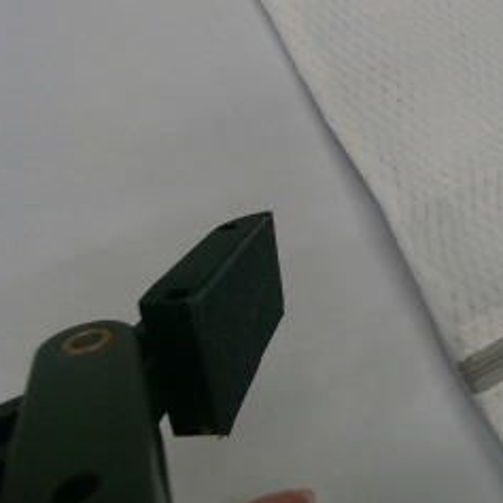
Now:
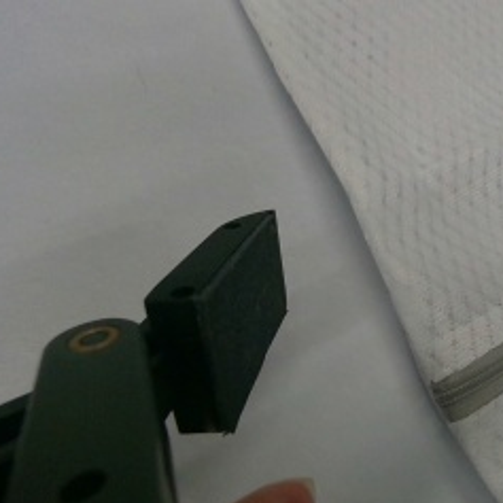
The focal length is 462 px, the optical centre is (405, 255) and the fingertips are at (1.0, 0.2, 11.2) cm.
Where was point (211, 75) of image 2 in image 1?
[272, 122]
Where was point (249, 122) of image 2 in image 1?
[302, 157]
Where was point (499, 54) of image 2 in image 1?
out of view
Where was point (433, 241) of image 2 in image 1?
[456, 248]
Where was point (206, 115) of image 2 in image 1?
[269, 154]
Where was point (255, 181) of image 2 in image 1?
[307, 204]
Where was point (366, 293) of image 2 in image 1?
[400, 291]
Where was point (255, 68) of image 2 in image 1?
[307, 115]
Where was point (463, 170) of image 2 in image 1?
[480, 189]
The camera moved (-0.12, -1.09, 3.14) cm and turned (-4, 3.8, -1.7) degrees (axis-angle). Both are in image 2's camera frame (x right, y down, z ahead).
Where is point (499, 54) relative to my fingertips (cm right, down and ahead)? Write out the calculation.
In image 1: out of view, so can't triangulate
Depth ~ 19.2 cm
Right of the camera = (x - centre x) * depth / focal length = (499 - 405) * 19.2 / 462 = 3.9 cm
Down from the camera = (y - centre y) * depth / focal length = (54 - 255) * 19.2 / 462 = -8.4 cm
Offset = (right, down, depth) - fingertips = (3.9, -8.4, 19.2) - (1.0, 0.2, 11.2) = (2.9, -8.6, 8.0) cm
Would closing now pinch that exact spot? no
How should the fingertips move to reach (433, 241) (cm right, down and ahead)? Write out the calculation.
In image 1: (456, 248)
Lens distortion: small
Without the rotation = (456, 248) rotated by (4, -3.8, 1.7) degrees = (426, 217)
Shift in y = 217 - 241 = -24 px
Pixels from centre = 217 - 255 = -38 px
Depth = (focal length * move down - pixels from centre * move ahead) / shift = (462 * (-1.09) - (-38) * 3.14) / (-24) = (-503.58 - (-119.32)) / (-24) = -384.26 / (-24) = 16.0 cm
Right of the camera = (x - centre x) * depth / focal length = (433 - 405) * 16.0 / 462 = 1.0 cm
Down from the camera = (y - centre y) * depth / focal length = (241 - 255) * 16.0 / 462 = -0.5 cm
Offset = (right, down, depth) - fingertips = (1.0, -0.5, 16.0) - (1.0, 0.2, 11.2) = (0.0, -0.7, 4.8) cm
Would closing now pinch that exact spot? no
